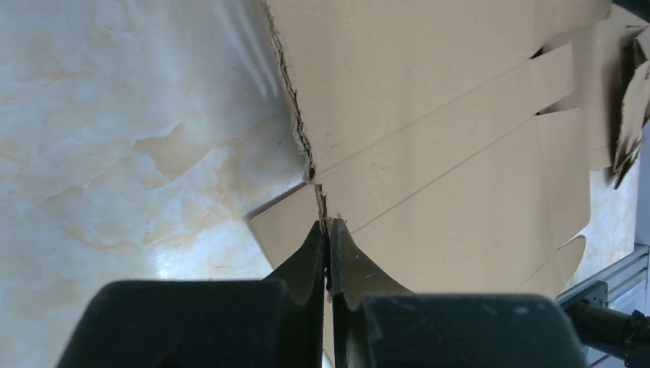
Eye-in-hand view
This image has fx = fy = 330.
### what depth is the paper box at (444, 138) at
Round it.
~30 centimetres

### Distance from camera to the surface at (311, 185): does it exceed 40 centimetres?
no

### Where along the depth axis is the surface at (538, 121), counting from the camera? Round it.
~37 centimetres

